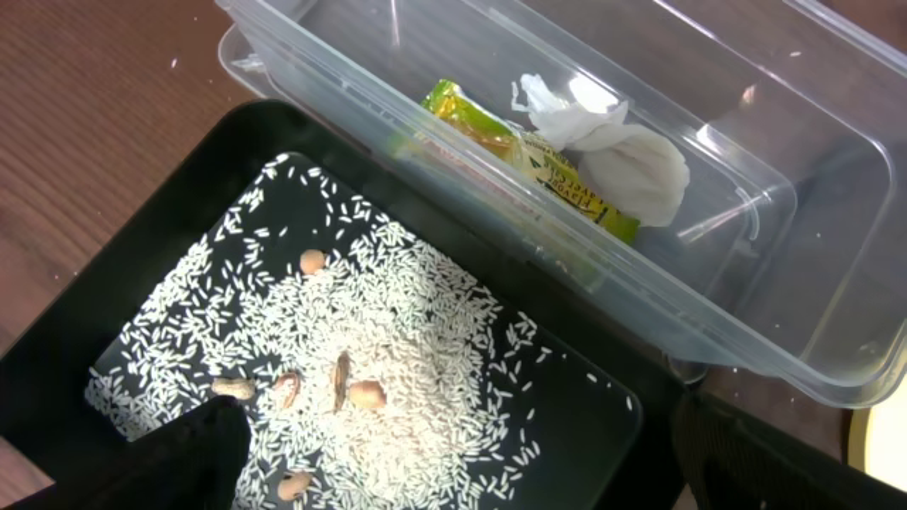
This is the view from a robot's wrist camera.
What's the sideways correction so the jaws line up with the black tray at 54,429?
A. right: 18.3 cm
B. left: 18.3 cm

B

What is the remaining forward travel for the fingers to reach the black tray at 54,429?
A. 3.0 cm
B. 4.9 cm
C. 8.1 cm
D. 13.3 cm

C

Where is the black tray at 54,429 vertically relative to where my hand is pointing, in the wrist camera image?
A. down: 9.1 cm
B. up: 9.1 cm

A

